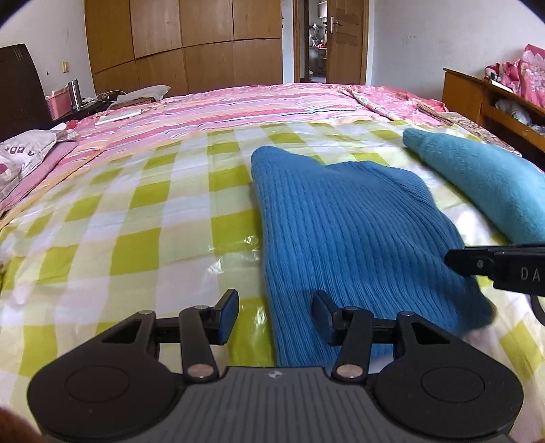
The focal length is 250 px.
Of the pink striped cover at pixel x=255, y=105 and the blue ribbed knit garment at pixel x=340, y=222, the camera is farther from the pink striped cover.
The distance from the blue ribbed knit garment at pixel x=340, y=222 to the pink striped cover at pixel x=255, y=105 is 65.0 cm.
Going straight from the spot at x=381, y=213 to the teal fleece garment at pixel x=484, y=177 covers 21.3 cm.
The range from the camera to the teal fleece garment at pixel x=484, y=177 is 24.8 cm.
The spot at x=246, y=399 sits 5.0 cm from the camera.
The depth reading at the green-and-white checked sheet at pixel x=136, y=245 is 24.3 cm.
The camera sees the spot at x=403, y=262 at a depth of 15.9 cm.
